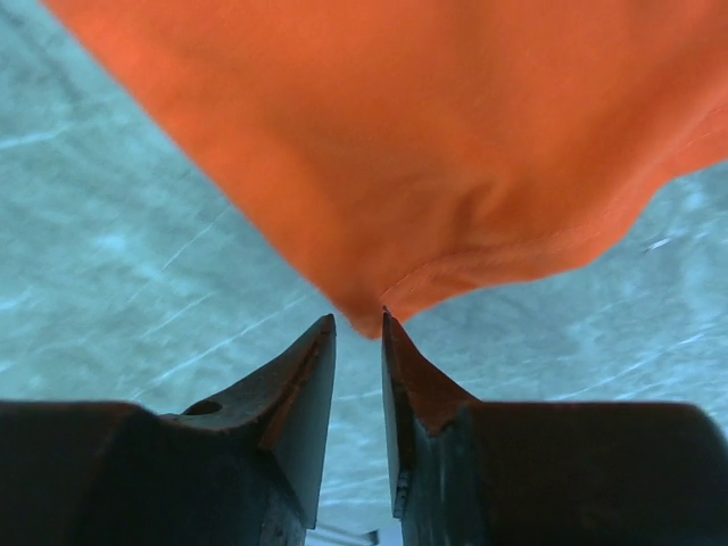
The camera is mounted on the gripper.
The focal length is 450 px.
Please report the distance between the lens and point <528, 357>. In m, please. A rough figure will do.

0.21 m

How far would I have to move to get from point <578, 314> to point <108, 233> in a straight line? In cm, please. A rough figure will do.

18 cm

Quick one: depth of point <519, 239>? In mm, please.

151 mm

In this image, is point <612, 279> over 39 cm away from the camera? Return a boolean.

false

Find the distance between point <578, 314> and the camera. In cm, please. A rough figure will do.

19 cm

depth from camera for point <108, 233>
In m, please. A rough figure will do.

0.13 m

